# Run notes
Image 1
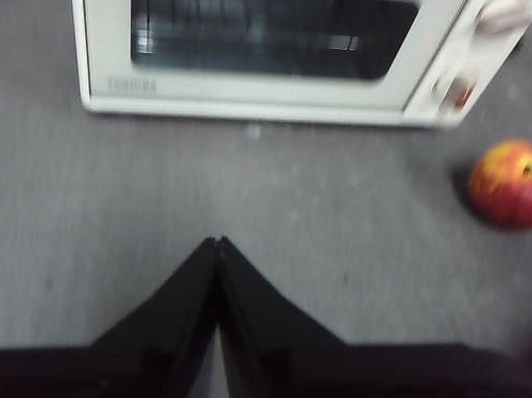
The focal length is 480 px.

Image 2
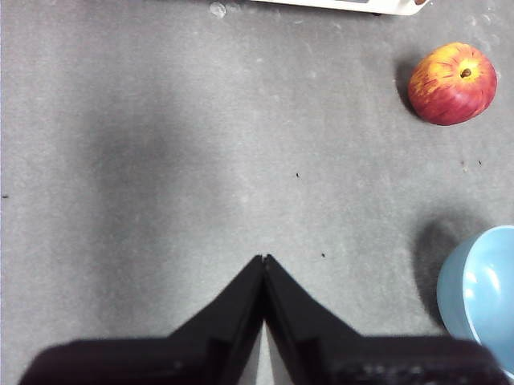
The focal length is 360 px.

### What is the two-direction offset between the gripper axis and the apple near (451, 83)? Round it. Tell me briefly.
Correction is 17 centimetres right and 5 centimetres up.

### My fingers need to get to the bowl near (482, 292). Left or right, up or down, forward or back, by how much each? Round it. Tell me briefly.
20 centimetres right, 13 centimetres down and 18 centimetres forward, relative to the hand.

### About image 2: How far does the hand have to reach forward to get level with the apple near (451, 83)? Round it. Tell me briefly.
Looks like 24 centimetres.

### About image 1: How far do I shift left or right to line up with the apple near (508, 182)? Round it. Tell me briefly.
24 centimetres right, roughly.

